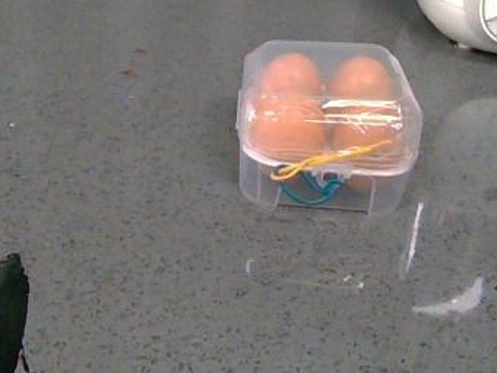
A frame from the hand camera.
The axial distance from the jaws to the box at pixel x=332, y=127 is 19.5 cm.
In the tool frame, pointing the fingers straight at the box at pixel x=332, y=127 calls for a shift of 5.5 cm right and 7.2 cm down.
